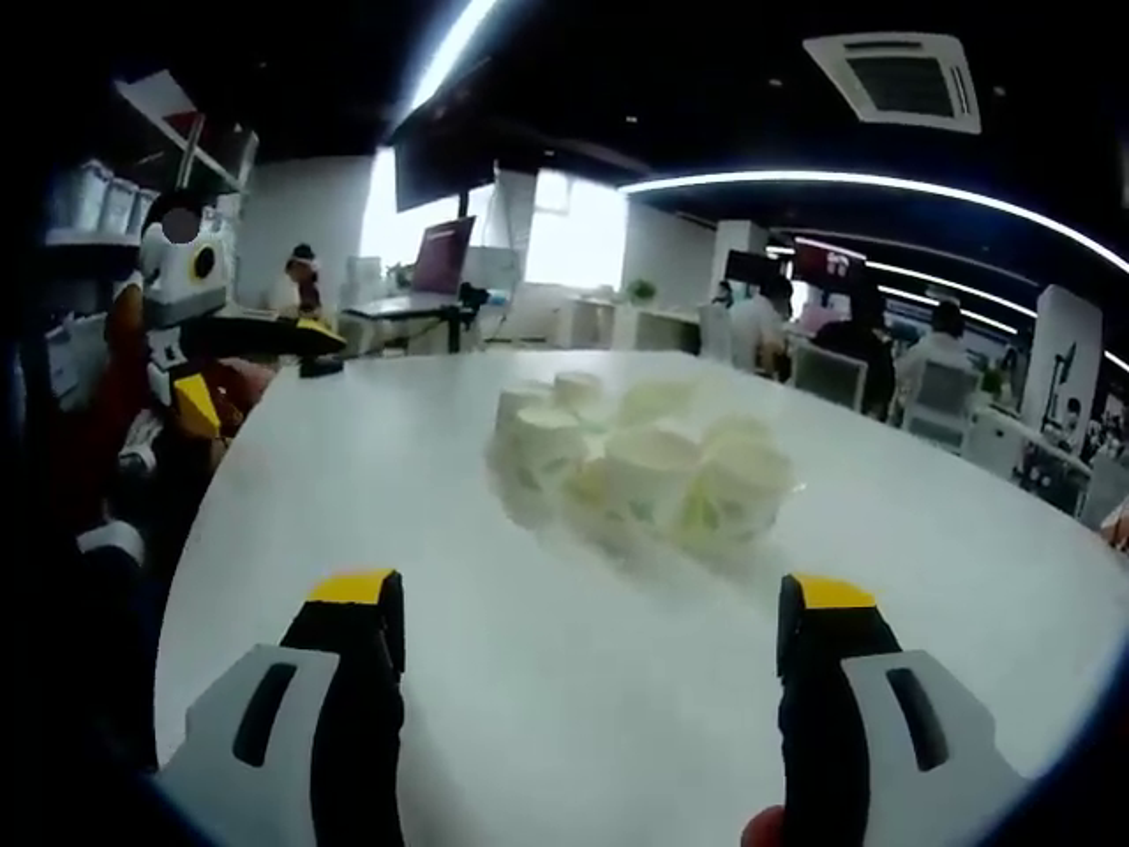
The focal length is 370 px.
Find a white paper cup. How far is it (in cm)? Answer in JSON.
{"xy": [653, 463], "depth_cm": 24.3}
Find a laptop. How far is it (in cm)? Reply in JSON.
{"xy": [436, 277], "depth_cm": 97.4}
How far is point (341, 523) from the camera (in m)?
0.242
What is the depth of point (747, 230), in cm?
558.0
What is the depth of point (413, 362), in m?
0.738
